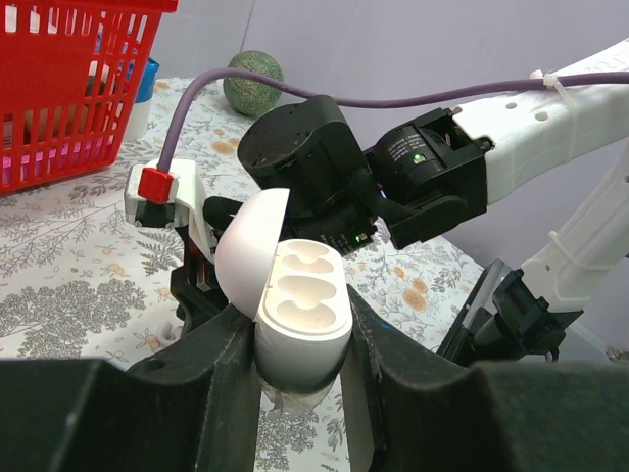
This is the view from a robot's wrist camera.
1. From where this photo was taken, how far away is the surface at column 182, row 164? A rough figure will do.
Around 0.28 meters.
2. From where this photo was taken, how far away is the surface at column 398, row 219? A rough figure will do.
Around 0.27 meters.
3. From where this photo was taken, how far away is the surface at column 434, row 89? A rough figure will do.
Around 0.75 meters.
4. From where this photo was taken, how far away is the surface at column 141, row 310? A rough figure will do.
Around 0.40 meters.
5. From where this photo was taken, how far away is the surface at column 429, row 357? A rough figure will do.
Around 0.07 meters.
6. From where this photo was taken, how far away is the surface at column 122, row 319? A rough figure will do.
Around 0.38 meters.
